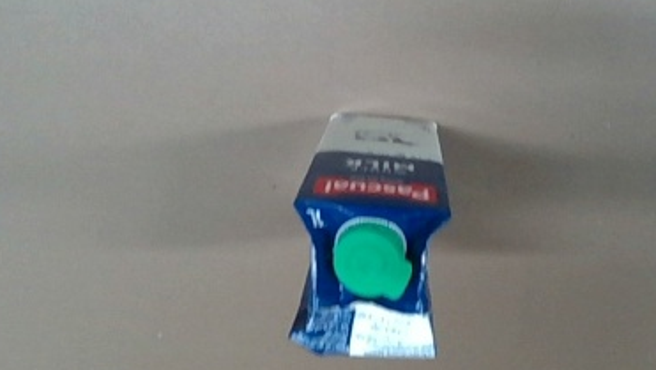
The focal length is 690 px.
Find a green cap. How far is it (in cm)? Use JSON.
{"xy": [370, 262], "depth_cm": 30.1}
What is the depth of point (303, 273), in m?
0.521
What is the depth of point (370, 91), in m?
0.481
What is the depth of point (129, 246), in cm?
51.8
